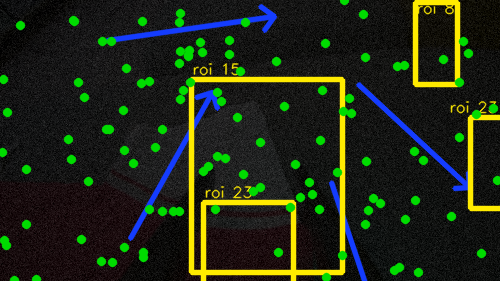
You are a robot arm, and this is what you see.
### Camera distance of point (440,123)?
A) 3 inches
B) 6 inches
B

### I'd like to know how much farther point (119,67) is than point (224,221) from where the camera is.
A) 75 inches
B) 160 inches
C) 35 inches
C

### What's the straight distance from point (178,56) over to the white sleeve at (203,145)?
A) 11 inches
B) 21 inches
A

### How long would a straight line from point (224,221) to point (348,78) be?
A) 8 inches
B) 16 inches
A

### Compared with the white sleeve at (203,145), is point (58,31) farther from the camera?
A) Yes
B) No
A

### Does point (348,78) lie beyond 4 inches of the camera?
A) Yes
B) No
A

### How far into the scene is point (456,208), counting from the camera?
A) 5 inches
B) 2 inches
A

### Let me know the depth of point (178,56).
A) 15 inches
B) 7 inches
A

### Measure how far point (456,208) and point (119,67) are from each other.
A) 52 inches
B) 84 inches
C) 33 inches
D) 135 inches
A

